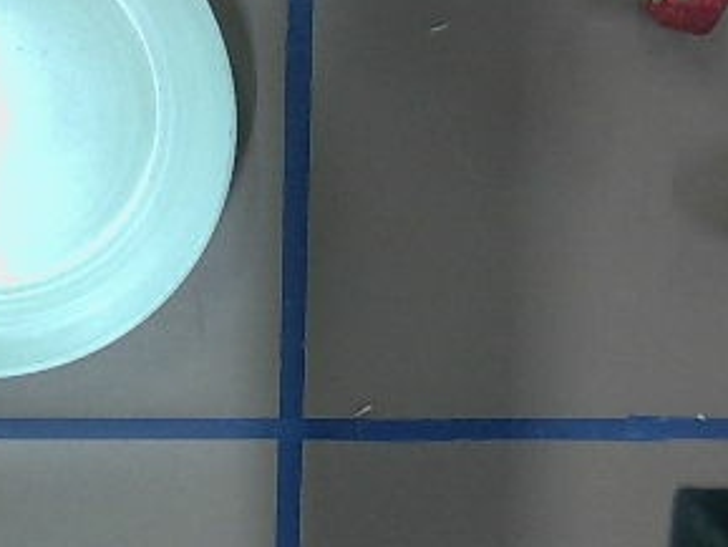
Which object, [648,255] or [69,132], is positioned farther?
[648,255]

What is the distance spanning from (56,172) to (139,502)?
147 millimetres

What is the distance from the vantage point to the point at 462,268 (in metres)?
0.470

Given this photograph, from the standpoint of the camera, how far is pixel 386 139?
449mm

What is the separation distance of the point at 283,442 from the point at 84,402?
3.28 inches

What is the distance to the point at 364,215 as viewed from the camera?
45.8cm

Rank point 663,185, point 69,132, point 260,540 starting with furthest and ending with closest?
point 260,540
point 663,185
point 69,132

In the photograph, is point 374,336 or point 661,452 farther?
point 661,452

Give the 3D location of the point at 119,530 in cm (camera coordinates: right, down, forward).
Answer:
(-10.3, 10.9, 49.5)

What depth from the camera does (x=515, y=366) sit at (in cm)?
48.7

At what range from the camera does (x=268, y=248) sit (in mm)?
458

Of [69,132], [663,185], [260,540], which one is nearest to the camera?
[69,132]

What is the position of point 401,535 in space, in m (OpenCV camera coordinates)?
(0.015, 0.111, 0.509)

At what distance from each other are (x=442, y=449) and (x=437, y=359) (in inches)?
1.61

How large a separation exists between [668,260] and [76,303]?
0.758 feet

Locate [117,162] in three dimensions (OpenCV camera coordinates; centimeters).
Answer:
(-9.2, -4.1, 43.4)

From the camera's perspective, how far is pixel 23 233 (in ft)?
1.443

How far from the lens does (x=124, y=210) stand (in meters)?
0.439

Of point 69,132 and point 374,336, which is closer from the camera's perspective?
point 69,132

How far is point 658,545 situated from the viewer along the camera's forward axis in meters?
0.522

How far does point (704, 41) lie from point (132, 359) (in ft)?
0.817

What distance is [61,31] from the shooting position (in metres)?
0.416

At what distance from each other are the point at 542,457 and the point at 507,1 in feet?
0.619
